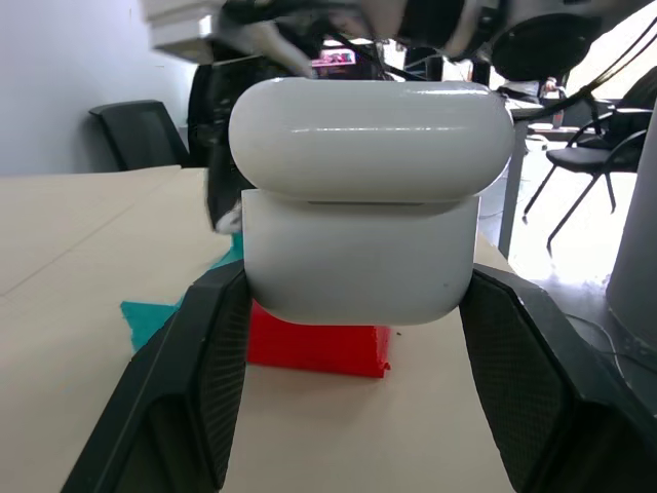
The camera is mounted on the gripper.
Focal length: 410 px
- nearer the camera? the spot at pixel <417, 45> or the spot at pixel <258, 129>
- The spot at pixel <258, 129>
- In three-dimensional space, how far apart are the spot at pixel <417, 45> and the rounded white plastic case at pixel <368, 194>? [m]
- 0.262 m
- I want to know how far the rounded white plastic case at pixel <368, 194> is from the camera. [m]
- 0.076 m
- For this image, determine the depth of the spot at pixel <504, 327>. [m]
- 0.074 m
- Guess how far the spot at pixel <392, 153> is from the lens. [m]
- 0.071 m
- Seen from the camera, which is farther off, the spot at pixel <490, 123> or the spot at pixel <381, 17>?
- The spot at pixel <381, 17>
